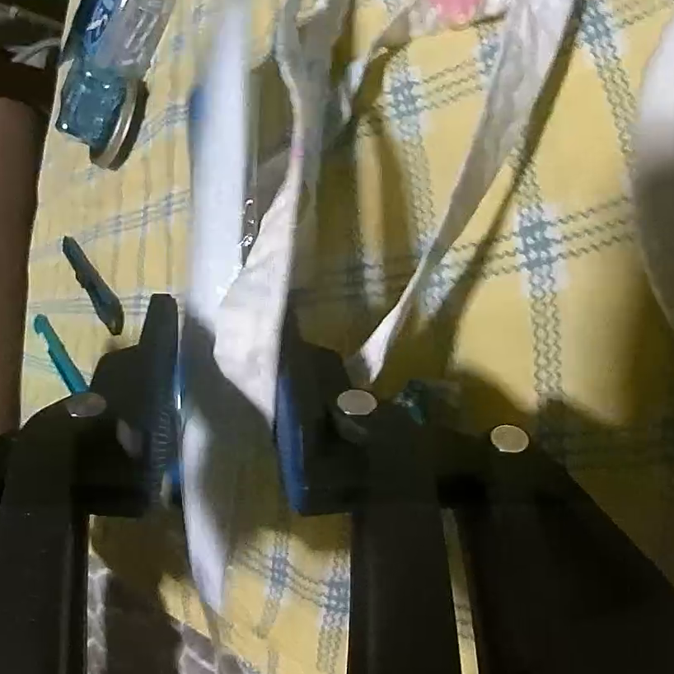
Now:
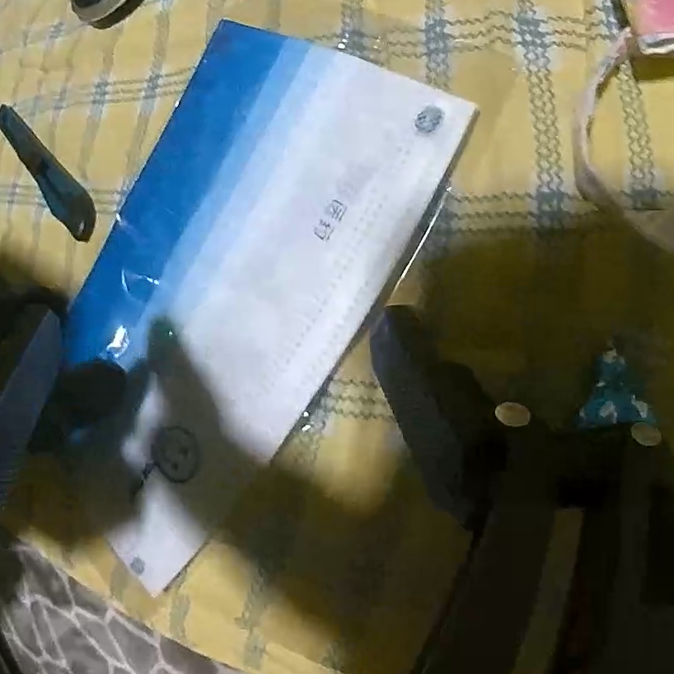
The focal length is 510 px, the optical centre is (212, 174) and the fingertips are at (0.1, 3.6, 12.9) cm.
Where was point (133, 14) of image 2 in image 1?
[129, 157]
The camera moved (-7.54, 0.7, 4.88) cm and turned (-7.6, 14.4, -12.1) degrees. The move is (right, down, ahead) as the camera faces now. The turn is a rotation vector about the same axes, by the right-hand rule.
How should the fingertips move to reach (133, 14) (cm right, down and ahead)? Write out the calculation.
Same point in image 1: (129, 157)
Lens distortion: small
With the camera's turn undone = (129, 157) rotated by (7.6, -14.4, 12.1) degrees = (1, 52)
Parallax in x = 1 − 133 = -132 px
Pixels from centre = 1 − 212 = -211 px
Depth = (focal length × move right − pixels from centre × move ahead) ÷ parallax = (510 × (-7.54) − (-211) × 4.88) ÷ (-132) = (-3845.4 − (-1029.68)) ÷ (-132) = -2815.72 ÷ (-132) = 21.3 cm
Right of the camera ≈ -3.4 cm
Down from the camera ≈ -7.0 cm
From the fingertips = (right, down, depth) − fingertips = (-3.4, -7.0, 21.3) − (0.1, 3.6, 12.9) = (-3.5, -10.6, 8.4) cm
Between the fingers? no
